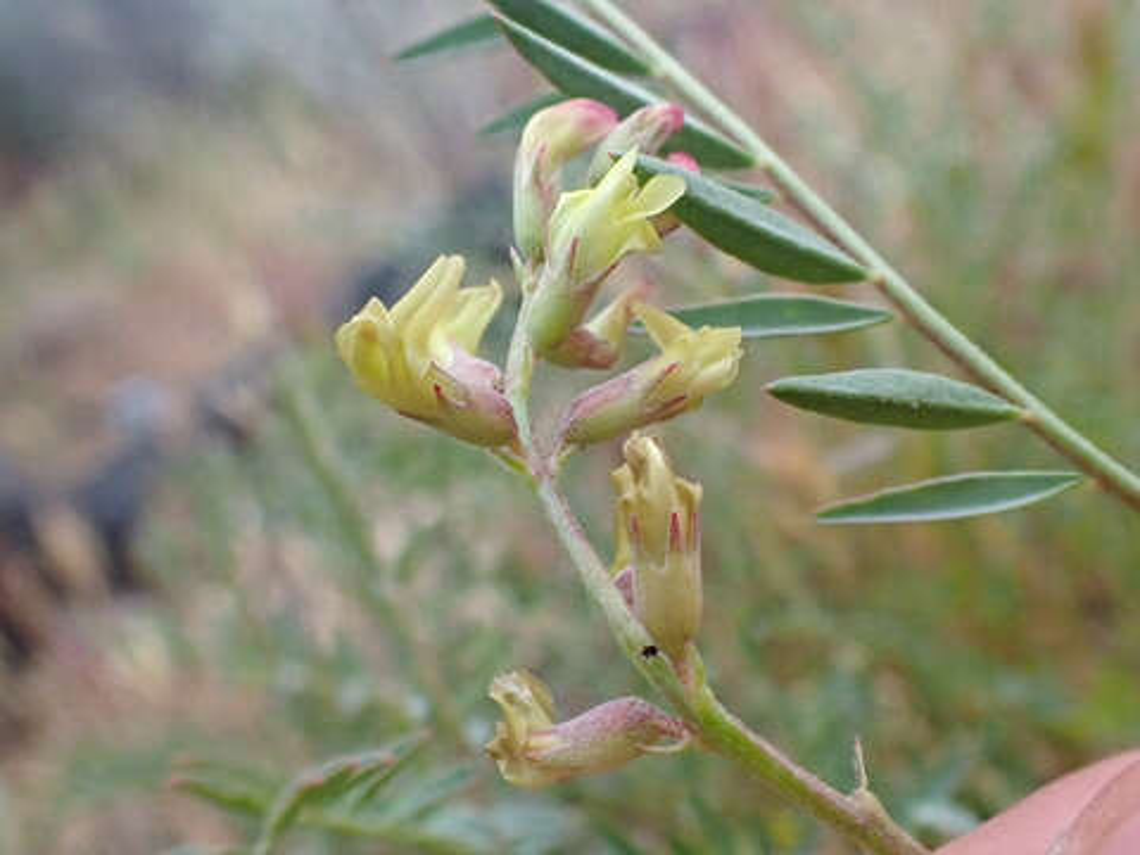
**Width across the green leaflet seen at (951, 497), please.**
Approximately 0.002 meters.

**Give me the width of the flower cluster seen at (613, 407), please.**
Approximately 0.017 meters.

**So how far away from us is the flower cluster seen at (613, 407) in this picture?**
Approximately 0.096 meters.

